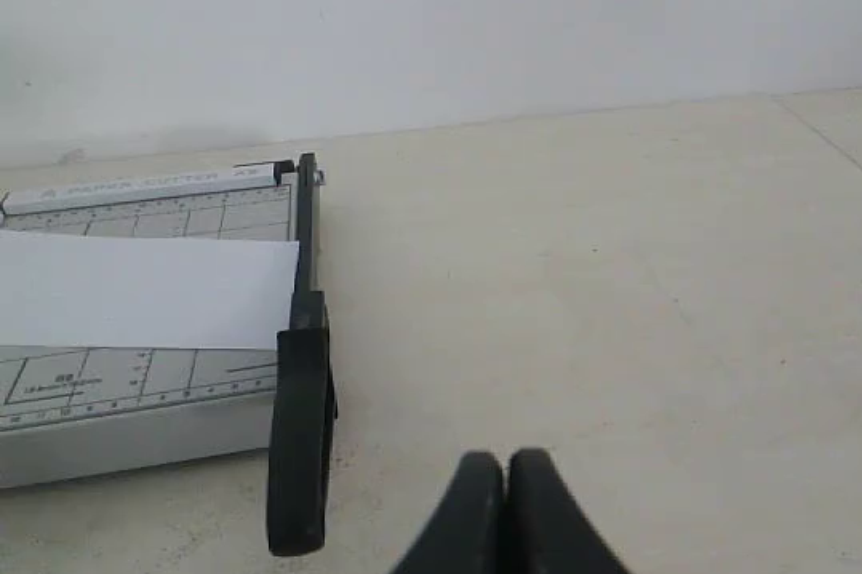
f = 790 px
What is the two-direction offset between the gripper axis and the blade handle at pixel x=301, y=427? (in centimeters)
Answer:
It's 7.1 cm left and 7.0 cm down.
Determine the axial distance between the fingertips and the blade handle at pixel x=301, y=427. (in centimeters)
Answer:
About 14.5 cm along the axis.
